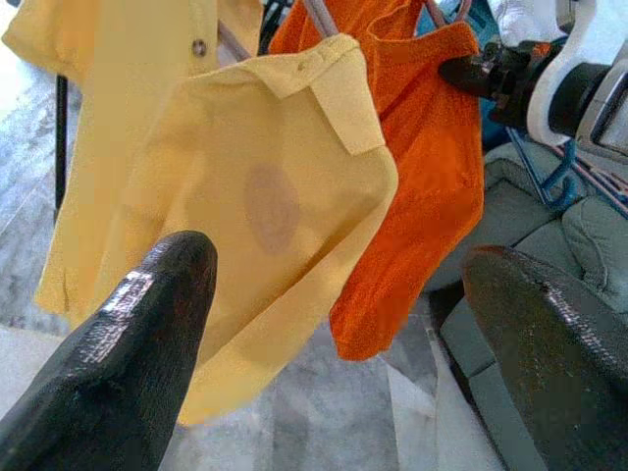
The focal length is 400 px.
Estimate the distance between the camera and the point at (x=598, y=82).
=> 25.1 centimeters
Is the point at (x=201, y=170) more distant from the camera than 20 centimeters? (yes/no)
=> yes
At what distance from the camera does the point at (x=283, y=437) appear?
=> 80.4 centimeters
Of the two, the point at (x=295, y=259) and the point at (x=543, y=397), which is closest to the camera?
=> the point at (x=543, y=397)
How far does the camera sit from the point at (x=365, y=338)?
=> 40.6 centimeters
Find out if the point at (x=540, y=274) is farther than 5 centimeters from the camera
(yes/no)
=> yes
